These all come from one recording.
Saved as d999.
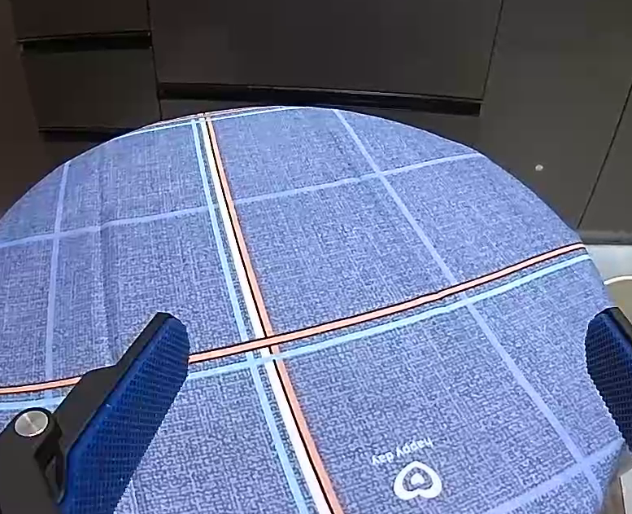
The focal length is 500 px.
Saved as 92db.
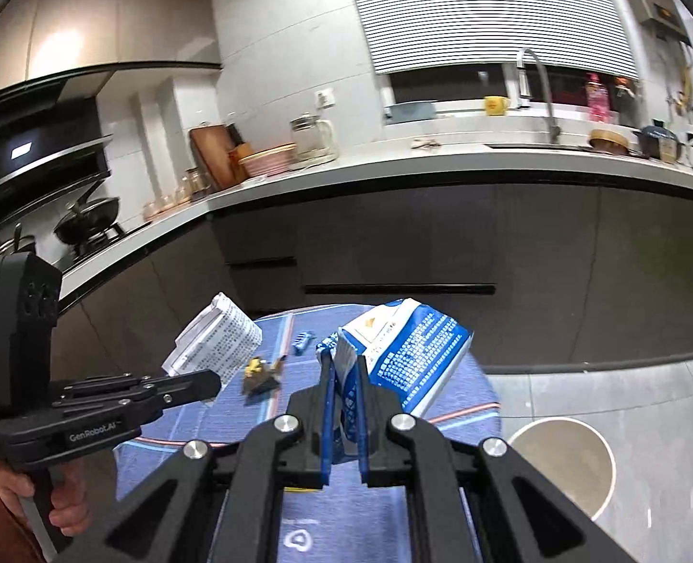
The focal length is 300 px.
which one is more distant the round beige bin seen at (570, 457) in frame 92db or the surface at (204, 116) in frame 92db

surface at (204, 116) in frame 92db

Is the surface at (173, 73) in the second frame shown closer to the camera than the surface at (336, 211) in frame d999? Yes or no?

No

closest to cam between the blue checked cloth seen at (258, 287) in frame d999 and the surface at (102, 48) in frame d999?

blue checked cloth seen at (258, 287) in frame d999

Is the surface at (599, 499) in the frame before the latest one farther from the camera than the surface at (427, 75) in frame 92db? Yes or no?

No

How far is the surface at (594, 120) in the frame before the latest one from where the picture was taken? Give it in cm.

92.8

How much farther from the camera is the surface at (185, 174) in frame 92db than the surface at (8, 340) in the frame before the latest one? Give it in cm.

93.6

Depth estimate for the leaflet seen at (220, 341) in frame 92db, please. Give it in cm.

20.4

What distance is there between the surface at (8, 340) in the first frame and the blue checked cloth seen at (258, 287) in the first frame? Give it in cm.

20.6

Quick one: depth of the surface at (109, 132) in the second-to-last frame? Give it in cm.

105.9

